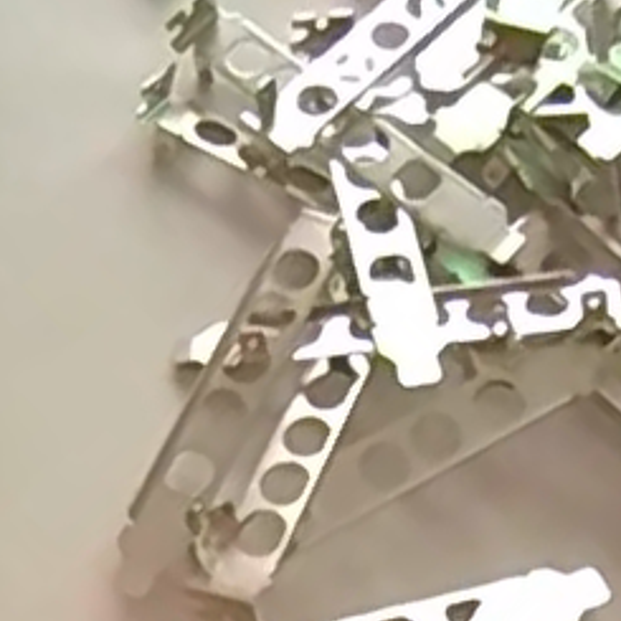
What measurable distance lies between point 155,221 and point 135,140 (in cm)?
2.6

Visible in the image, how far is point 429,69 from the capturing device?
41.7 centimetres

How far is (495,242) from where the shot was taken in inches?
15.36

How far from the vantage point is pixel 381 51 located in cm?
42.0

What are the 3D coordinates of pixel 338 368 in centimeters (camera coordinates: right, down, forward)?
(0.7, 1.6, 38.4)

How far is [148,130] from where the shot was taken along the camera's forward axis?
41.9 cm

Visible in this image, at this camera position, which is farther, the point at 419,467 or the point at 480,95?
the point at 480,95

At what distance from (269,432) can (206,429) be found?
1.7cm

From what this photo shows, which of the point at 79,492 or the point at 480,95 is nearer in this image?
the point at 79,492

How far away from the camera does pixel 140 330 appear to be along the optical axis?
39.9cm

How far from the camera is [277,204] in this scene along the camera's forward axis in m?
0.414

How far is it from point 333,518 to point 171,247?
0.099 meters

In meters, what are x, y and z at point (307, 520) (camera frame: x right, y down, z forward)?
(-0.001, 0.053, 0.359)

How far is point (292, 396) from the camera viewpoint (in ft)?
1.248

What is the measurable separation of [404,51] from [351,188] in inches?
1.82

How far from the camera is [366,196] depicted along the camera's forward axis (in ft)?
1.320

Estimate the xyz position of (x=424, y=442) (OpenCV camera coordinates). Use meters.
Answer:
(0.029, 0.034, 0.369)

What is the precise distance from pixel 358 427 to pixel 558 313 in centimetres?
6.0

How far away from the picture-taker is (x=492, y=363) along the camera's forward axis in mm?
378

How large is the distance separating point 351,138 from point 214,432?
0.096m
